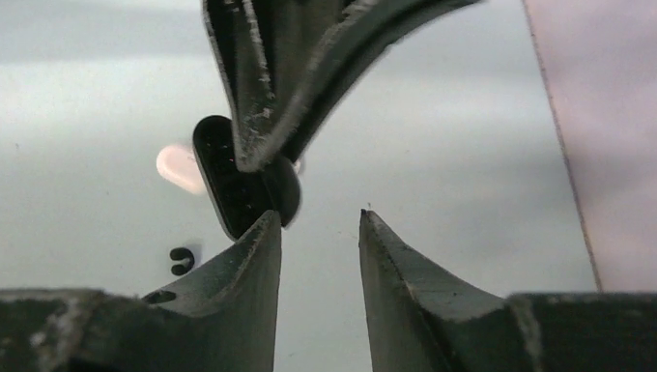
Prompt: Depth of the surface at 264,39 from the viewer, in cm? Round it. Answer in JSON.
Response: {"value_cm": 16}

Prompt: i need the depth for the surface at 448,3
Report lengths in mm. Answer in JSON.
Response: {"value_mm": 152}

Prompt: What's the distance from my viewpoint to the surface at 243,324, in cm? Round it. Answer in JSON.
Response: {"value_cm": 8}

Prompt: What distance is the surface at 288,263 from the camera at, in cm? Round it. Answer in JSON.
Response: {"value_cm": 42}

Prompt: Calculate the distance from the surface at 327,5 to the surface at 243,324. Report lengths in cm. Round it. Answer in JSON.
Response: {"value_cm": 12}

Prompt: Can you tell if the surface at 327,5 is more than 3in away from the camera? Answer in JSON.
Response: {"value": true}

